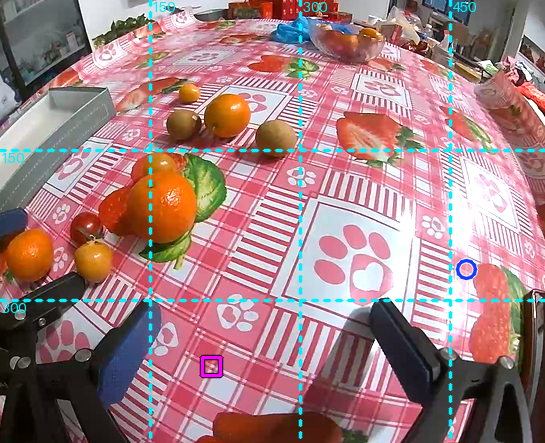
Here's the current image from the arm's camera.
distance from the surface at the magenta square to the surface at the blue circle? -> 6.3 in
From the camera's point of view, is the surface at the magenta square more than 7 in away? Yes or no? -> no
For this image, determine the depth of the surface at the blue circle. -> 4.9 in
